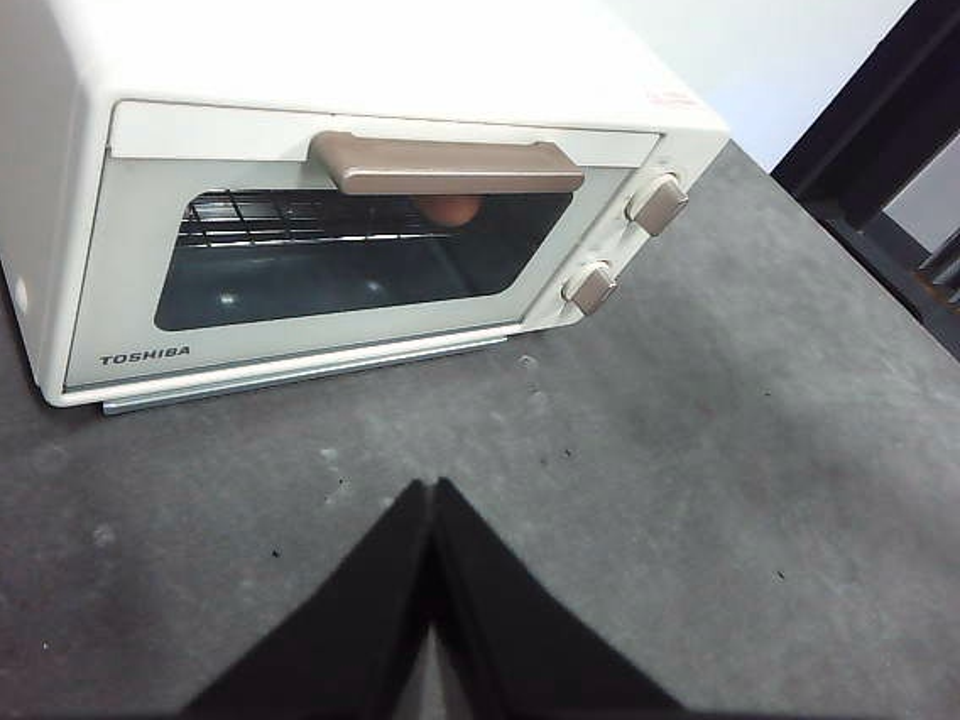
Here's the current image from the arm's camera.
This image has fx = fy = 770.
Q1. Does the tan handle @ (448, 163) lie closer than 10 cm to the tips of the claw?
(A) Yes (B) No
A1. B

